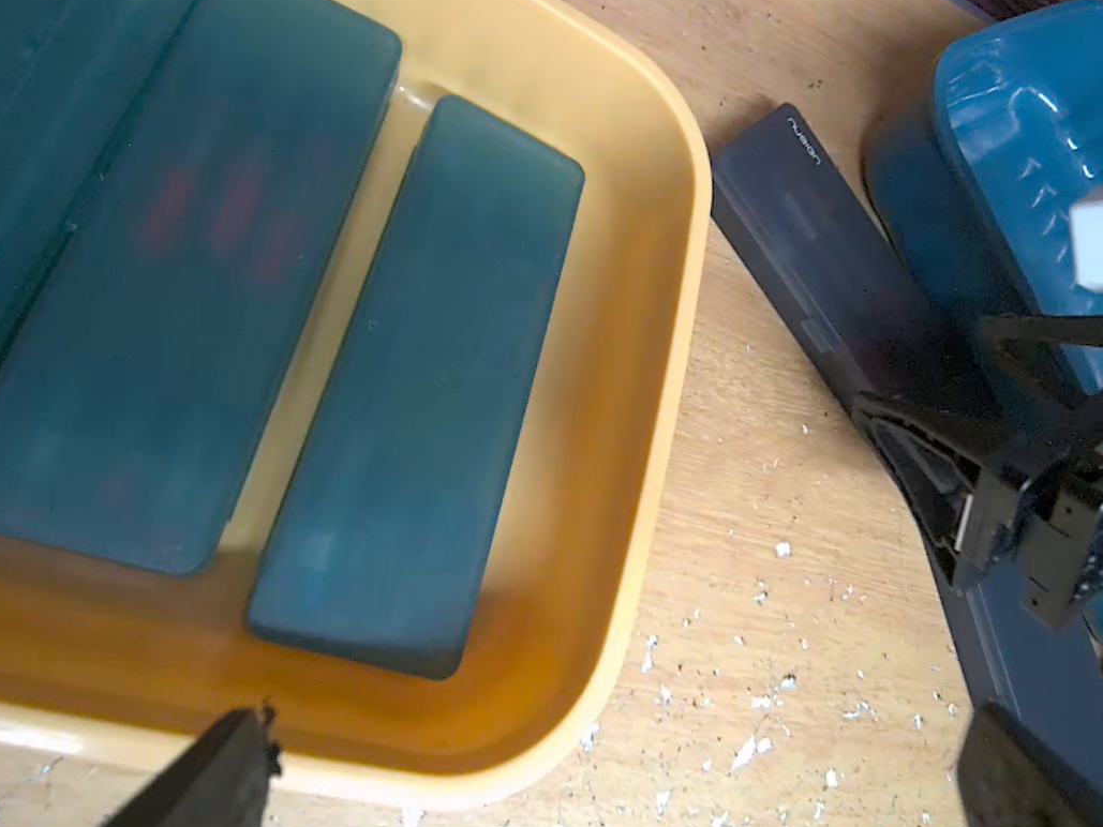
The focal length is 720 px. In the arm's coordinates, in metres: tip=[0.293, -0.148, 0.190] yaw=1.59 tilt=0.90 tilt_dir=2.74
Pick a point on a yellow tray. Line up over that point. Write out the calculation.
Yellow tray: at (667, 309)
Where the gripper would land: (371, 661)
Error right in the image ~ 0.087 m
Error up in the image ~ 0.109 m
Image right, in the arm's axes = (cos(yaw), sin(yaw)) = (cos(1.59), sin(1.59)) = (-0.019, 1.000)
Image up, in the arm's axes = (-sin(yaw), cos(yaw)) = (-1.000, -0.019)
Move = error right * image right + error up * image up = 0.087 * (-0.019, 1.000) + 0.109 * (-1.000, -0.019) = (-0.111, 0.085) m
New position = tip + move = (0.293, -0.148) + (-0.111, 0.085) = (0.182, -0.063) m
Distance to move = sqrt((-0.111)**2 + 0.085**2) = 0.140 m
Lined up already (within 0.02 m)? 0.140 >= 0.02, so no
